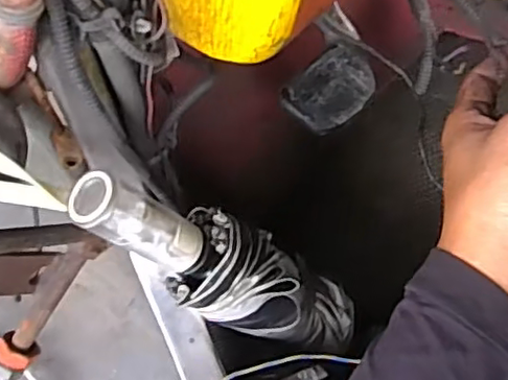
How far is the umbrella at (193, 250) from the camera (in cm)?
42.1
